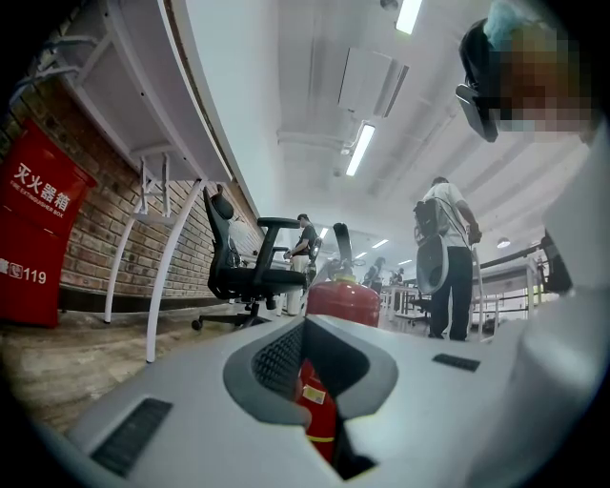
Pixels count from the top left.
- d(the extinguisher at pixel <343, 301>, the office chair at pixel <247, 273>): 0.59 m
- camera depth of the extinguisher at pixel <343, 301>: 0.19 m
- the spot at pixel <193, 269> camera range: 1.04 m
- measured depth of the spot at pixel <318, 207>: 3.73 m
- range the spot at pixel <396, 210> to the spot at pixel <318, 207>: 2.33 m
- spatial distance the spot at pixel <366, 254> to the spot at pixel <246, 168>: 4.25 m
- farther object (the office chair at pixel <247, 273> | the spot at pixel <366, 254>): the spot at pixel <366, 254>
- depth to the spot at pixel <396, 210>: 3.78 m
